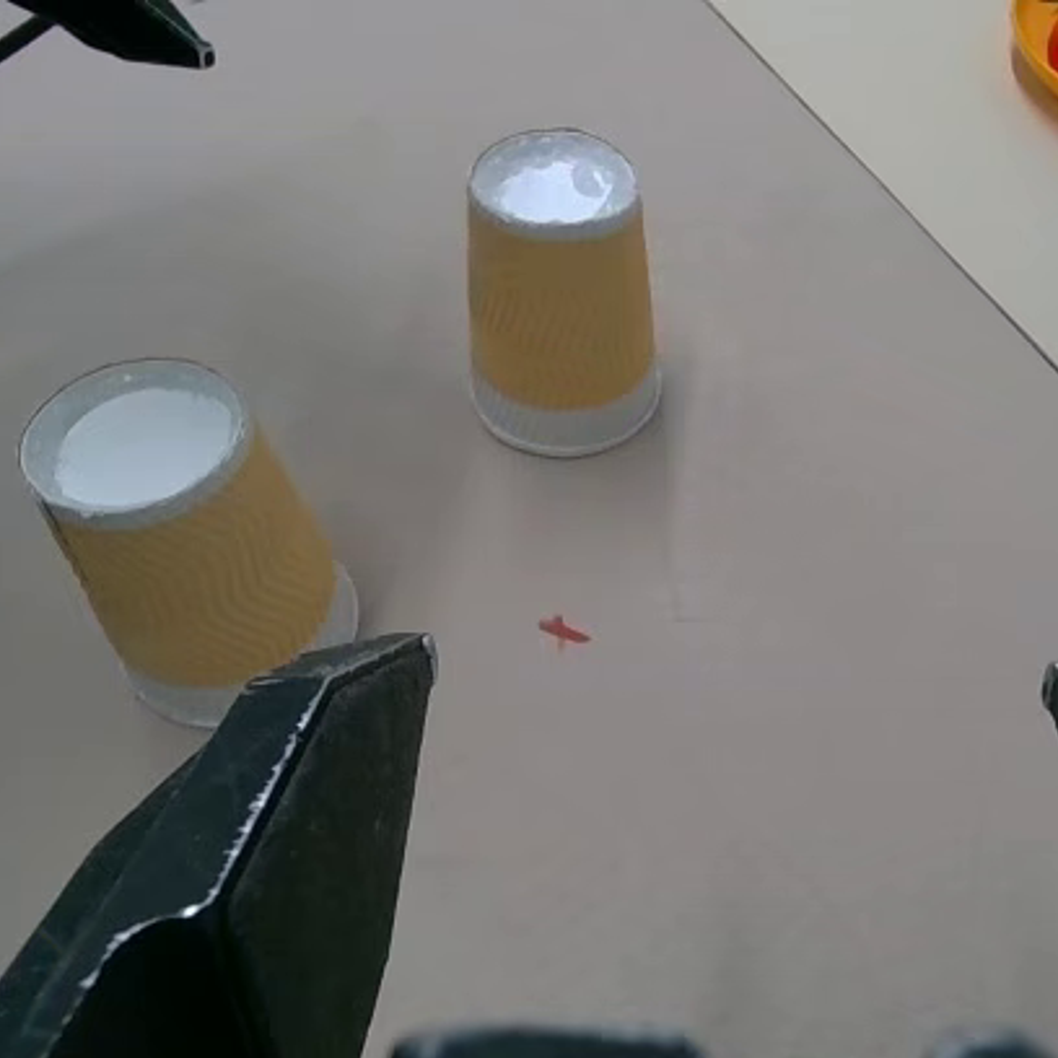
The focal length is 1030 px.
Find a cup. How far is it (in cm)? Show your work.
Location: (193, 543)
Edges: (84, 588), (284, 469)
Size in pixels = √((284 - 84)² + (588 - 469)²) = 233 px
Physical size ≈ 5.6 cm
Distance = focal length × physical size / size in pixels = 1030 × 5.6 / 233 = 24.8 cm
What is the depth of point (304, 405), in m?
0.36
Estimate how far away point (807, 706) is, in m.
0.30
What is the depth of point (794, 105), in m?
0.49
